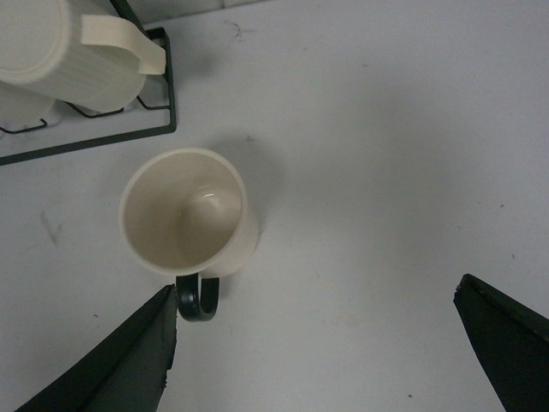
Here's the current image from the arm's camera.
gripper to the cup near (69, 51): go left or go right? left
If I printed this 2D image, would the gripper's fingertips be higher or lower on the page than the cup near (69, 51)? lower
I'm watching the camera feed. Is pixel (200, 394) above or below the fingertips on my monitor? below
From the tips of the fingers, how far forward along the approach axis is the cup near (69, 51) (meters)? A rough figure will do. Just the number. 0.15
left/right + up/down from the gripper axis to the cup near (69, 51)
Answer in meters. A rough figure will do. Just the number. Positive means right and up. (-0.13, 0.05)
